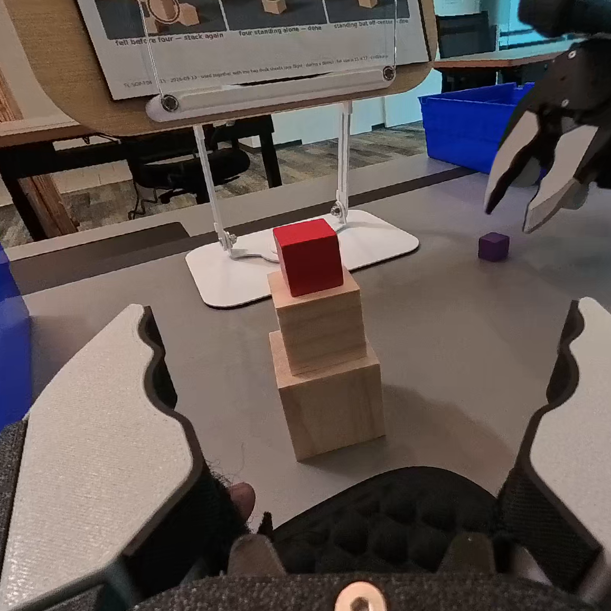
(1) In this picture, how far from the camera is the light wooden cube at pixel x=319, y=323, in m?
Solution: Estimated at 0.196 meters.
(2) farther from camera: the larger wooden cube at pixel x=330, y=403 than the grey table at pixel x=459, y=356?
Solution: Nope
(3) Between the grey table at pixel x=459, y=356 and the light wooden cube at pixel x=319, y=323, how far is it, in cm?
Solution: It comes to 12.6 centimeters.
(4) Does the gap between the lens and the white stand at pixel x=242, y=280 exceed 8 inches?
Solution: Yep
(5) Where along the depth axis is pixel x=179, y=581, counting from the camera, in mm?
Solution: That's 72 millimeters.
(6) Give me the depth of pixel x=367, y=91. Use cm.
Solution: Somewhere near 39.0 centimeters.
